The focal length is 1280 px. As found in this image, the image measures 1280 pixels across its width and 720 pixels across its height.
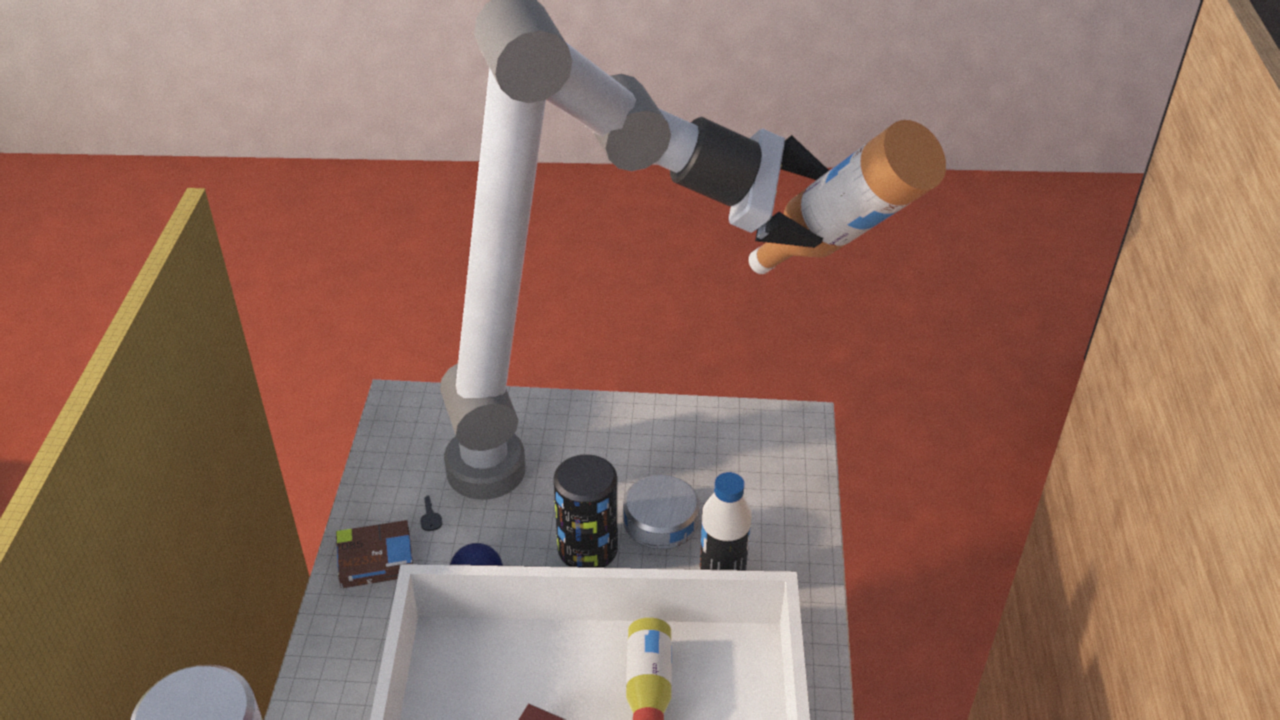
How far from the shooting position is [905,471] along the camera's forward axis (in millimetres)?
2776

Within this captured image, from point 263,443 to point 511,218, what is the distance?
62.5cm

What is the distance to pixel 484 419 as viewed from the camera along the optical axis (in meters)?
1.379

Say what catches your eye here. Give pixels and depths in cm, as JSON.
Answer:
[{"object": "box", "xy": [372, 553], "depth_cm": 137.4}, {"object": "key", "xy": [430, 517], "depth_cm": 143.4}]

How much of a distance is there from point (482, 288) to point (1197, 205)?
27.13 inches

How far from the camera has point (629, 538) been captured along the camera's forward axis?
1418 millimetres

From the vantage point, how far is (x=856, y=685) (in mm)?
2380

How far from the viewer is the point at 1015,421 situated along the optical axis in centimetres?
289.1

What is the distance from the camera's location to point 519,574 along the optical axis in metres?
1.286

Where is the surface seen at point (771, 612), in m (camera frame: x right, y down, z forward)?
(0.135, 0.260, 1.319)

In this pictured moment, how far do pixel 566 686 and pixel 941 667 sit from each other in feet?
4.358

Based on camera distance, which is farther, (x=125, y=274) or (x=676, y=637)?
(x=125, y=274)

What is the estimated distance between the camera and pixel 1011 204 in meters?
3.507

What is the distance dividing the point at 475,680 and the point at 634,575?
0.190 m

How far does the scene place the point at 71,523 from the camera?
1.163 meters

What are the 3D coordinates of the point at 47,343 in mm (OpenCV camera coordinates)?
(-1418, -39, 3064)

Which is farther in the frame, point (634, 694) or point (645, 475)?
point (645, 475)

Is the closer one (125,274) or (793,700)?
(793,700)
